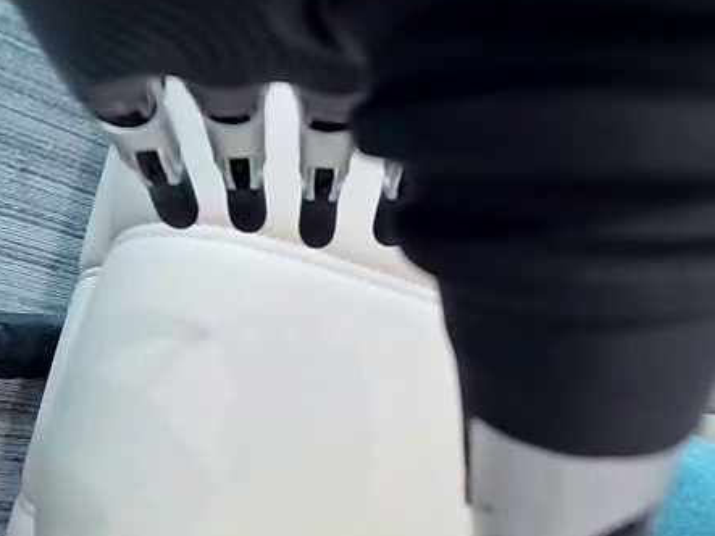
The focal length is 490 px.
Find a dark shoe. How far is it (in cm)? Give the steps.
Pixel: (16, 343)
Edge pixels: (18, 314), (18, 376)
Apparent size = 376 - 314 = 62 px
Physical size ≈ 6.6 cm
Depth = focal length * physical size / apparent size = 490 * 6.6 / 62 = 52.2 cm
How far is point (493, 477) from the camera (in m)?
0.07
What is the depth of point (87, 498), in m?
0.23
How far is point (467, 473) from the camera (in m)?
0.07
